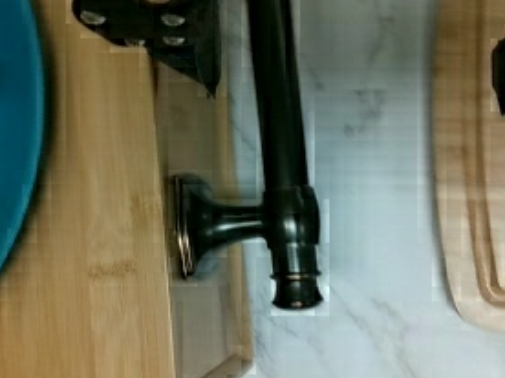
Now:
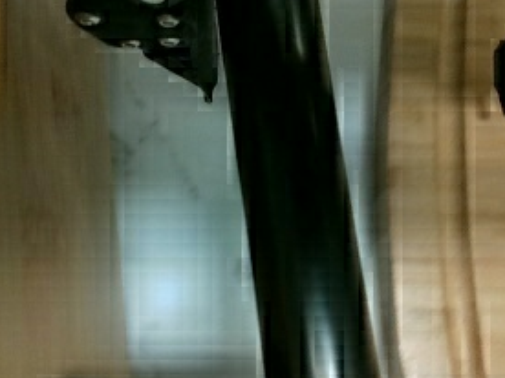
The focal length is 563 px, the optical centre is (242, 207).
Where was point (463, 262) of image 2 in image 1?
[476, 122]
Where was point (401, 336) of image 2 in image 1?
[436, 164]
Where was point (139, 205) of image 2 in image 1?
hidden
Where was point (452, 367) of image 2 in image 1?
[464, 180]
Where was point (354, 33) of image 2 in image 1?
out of view
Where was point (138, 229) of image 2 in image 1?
hidden
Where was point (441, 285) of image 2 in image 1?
[462, 136]
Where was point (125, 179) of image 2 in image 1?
hidden
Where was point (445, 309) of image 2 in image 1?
[463, 149]
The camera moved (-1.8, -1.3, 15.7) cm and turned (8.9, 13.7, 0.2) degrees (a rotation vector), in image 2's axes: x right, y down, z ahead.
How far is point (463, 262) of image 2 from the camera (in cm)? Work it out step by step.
Same point in image 1: (476, 122)
Lens distortion: small
Without the rotation = (476, 122) rotated by (-8.9, -13.7, -0.2) degrees = (328, 213)
Shift in x = 328 − 463 = -135 px
Pixels from centre = 328 − 242 = 86 px
Depth = (focal length × move right − pixels from centre × move ahead) / shift = (563 × (-1.8) − 86 × 15.7) / (-135) = (-1013.4 − 1350.2) / (-135) = -2363.6 / (-135) = 17.5 cm
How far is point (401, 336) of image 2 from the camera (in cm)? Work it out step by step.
Same point in image 1: (436, 164)
Lens distortion: small
Without the rotation = (436, 164) rotated by (-8.9, -13.7, -0.2) degrees = (294, 252)
Shift in x = 294 − 401 = -107 px
Pixels from centre = 294 − 242 = 52 px
Depth = (focal length × move right − pixels from centre × move ahead) / shift = (563 × (-1.8) − 52 × 15.7) / (-107) = (-1013.4 − 816.4) / (-107) = -1829.8 / (-107) = 17.1 cm
